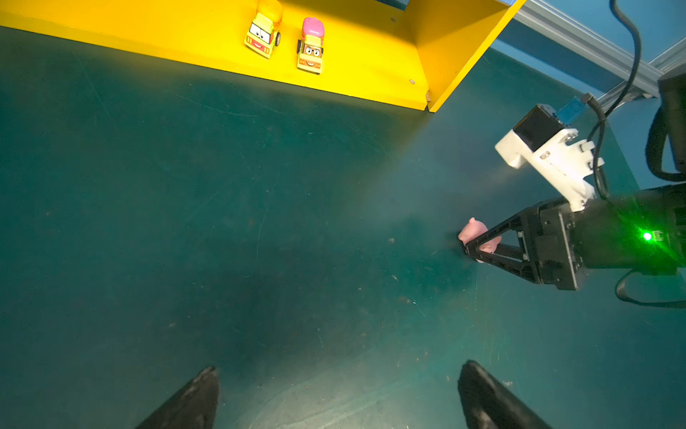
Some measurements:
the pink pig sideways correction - 16 cm right
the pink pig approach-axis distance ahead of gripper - 19 cm
